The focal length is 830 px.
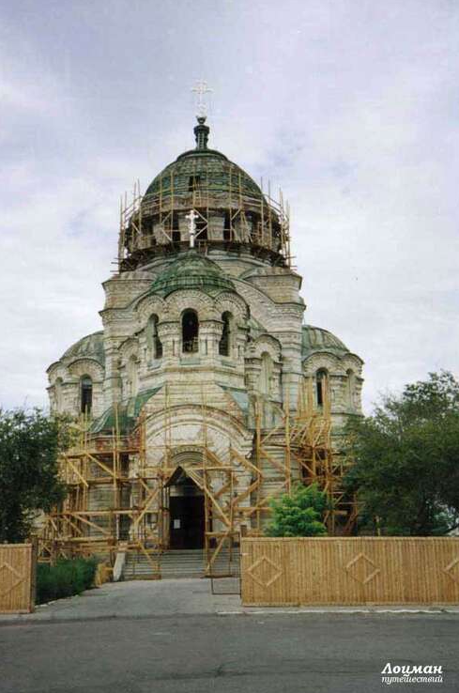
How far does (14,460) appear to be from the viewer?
21.0 metres

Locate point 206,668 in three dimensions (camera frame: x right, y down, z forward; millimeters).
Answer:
(-273, 3737, 9672)

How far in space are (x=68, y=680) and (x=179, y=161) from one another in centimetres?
3328

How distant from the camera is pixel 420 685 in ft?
27.6

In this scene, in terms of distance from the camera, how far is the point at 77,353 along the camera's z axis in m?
36.5

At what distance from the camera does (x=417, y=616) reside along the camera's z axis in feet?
50.0

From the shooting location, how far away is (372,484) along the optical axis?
76.1 ft

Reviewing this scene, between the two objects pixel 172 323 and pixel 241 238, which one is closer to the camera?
pixel 172 323

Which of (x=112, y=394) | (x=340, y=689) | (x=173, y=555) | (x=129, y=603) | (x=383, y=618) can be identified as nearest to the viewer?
(x=340, y=689)

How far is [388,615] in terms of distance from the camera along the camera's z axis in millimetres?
15431

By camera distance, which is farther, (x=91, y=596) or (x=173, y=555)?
(x=173, y=555)

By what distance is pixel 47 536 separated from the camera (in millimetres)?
29039

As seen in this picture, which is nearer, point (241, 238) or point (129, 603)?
point (129, 603)

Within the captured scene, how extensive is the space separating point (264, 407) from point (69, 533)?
7794mm

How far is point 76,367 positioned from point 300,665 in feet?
89.9

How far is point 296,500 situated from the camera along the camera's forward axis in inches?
911

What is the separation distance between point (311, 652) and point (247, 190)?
30237 millimetres

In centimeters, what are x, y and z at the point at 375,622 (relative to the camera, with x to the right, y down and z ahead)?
(251, 472, 1424)

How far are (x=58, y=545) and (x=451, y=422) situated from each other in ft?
43.1

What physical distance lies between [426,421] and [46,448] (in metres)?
11.1

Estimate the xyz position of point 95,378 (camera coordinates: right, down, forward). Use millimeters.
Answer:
(-5738, 1384, 35597)

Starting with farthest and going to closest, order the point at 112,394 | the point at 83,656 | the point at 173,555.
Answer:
the point at 112,394, the point at 173,555, the point at 83,656

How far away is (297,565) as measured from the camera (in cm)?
1696
